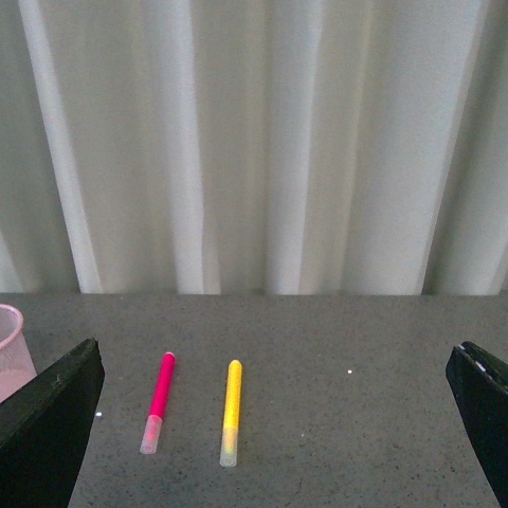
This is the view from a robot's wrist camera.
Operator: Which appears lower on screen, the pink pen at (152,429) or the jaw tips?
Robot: the pink pen at (152,429)
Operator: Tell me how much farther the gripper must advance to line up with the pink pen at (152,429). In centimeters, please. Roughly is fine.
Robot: 21
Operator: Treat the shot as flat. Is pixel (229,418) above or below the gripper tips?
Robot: below
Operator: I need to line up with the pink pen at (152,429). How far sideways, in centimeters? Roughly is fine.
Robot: left by 9
